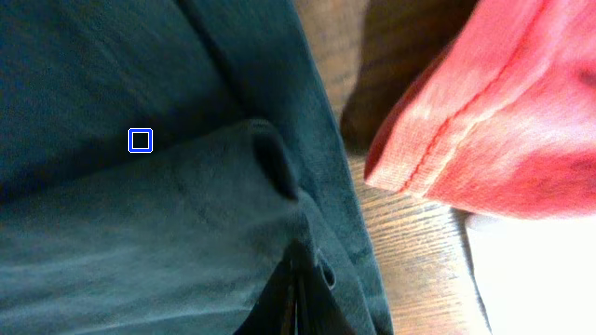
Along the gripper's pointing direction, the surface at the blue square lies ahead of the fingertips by 5 millimeters.
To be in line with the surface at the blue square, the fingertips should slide 42 millimeters to the left.
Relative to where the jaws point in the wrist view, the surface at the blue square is 44 millimeters up.
